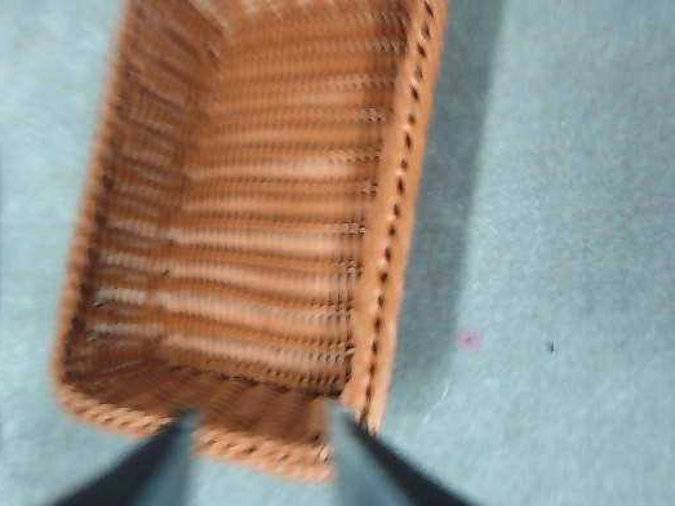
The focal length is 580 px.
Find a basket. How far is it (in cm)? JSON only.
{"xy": [240, 252], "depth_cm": 33.9}
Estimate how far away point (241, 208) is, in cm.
34.6
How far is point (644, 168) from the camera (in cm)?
27.5
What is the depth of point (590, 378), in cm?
27.2
